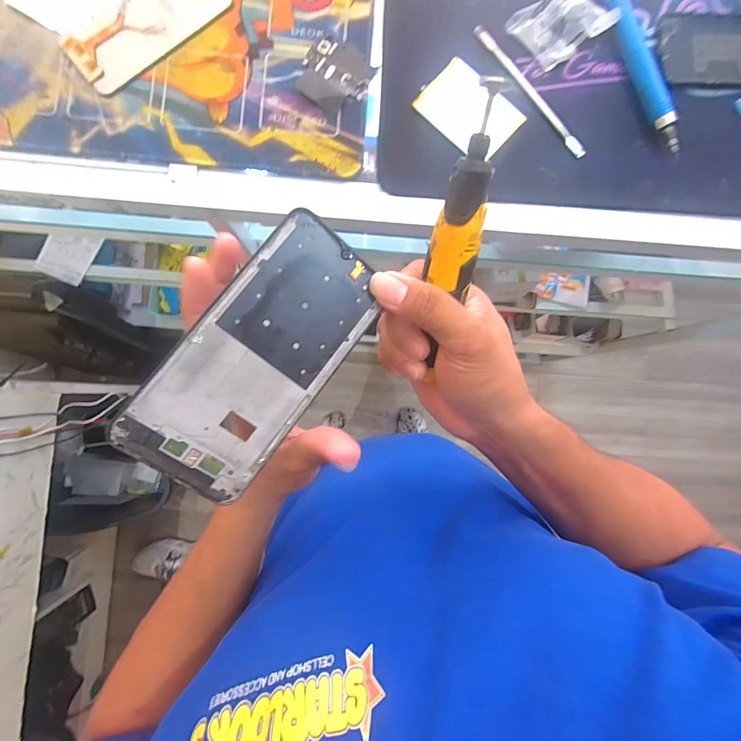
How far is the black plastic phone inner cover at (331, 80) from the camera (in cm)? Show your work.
Edges: (303, 61), (366, 92)
Actual size ≈ 6.8 cm
Size in the image = √((366 − 303)² + (92 − 61)²) = 70 px
Focal length ≈ 350 px
Depth = focal length × actual size / size in the image = 350 × 6.8 / 70 = 34.0 cm
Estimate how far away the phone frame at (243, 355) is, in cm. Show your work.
Edges: (352, 249), (161, 473)
Actual size ≈ 16.1 cm
Size in the image = √((352 − 161)² + (473 − 249)²) = 294 px
Depth = focal length × actual size / size in the image = 350 × 16.1 / 294 = 19.2 cm
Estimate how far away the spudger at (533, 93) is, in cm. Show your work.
Edges: (476, 28), (582, 156)
Actual size ≈ 16.4 cm
Size in the image = √((582 − 476)² + (156 − 28)²) = 166 px
Depth = focal length × actual size / size in the image = 350 × 16.4 / 166 = 34.6 cm
